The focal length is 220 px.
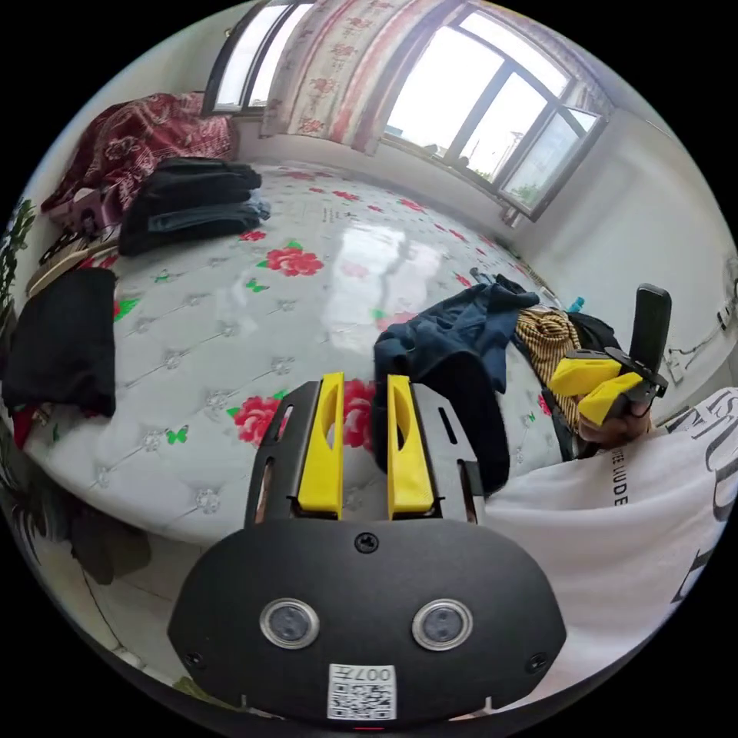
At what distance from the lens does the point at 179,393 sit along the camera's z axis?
22.5 centimetres

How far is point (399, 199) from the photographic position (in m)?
1.129

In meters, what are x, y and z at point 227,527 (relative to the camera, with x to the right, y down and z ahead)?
(-0.161, 0.171, 0.173)

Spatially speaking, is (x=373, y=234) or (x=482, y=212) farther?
(x=482, y=212)

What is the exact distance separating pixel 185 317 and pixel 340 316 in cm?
28.4

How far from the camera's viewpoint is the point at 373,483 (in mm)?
258

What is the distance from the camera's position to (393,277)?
53.6cm

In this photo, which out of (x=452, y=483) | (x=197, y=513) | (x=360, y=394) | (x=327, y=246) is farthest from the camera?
(x=327, y=246)

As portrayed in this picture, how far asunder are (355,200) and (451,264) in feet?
1.873

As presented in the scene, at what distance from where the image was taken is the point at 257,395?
0.881 ft

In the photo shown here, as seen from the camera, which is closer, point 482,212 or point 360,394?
point 360,394

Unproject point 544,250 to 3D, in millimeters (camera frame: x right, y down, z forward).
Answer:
(1587, -1129, 1394)

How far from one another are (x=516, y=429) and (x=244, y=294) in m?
0.630

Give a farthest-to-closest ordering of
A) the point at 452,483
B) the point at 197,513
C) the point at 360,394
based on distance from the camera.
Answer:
1. the point at 360,394
2. the point at 197,513
3. the point at 452,483

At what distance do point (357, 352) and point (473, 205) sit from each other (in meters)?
1.941

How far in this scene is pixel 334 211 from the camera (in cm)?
69.0

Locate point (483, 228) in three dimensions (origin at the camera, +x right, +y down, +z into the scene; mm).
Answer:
(1042, -1345, 1565)

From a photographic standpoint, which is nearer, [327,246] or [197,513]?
[197,513]

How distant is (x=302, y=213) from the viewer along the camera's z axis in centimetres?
60.3

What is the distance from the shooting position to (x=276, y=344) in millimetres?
319

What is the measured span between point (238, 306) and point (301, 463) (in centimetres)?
36.7

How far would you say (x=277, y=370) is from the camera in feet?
0.977

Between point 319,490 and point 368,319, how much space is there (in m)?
0.383
